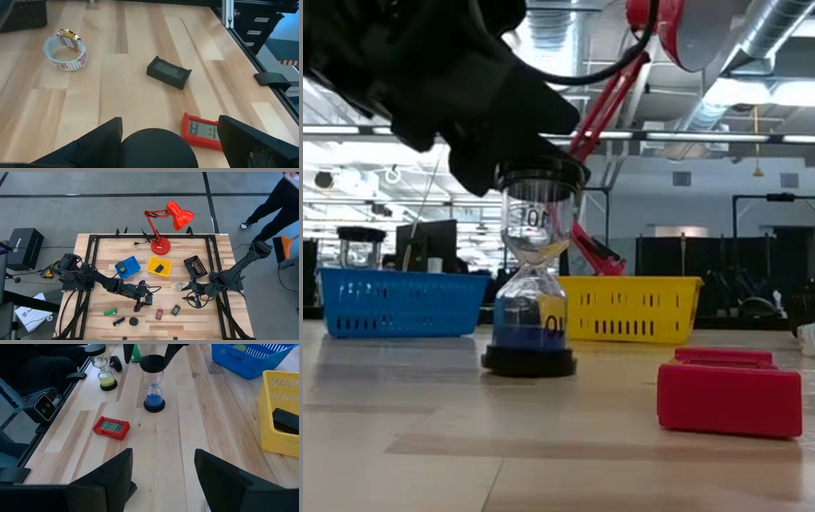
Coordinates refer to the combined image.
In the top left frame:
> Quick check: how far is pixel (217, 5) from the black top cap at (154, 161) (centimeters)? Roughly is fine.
51 cm
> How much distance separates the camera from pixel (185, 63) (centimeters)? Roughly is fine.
32 cm
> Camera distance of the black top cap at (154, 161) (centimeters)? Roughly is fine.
9 cm
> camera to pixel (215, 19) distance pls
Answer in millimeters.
459 mm
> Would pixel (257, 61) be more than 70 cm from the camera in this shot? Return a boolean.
false
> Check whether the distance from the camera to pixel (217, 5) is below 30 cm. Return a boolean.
false
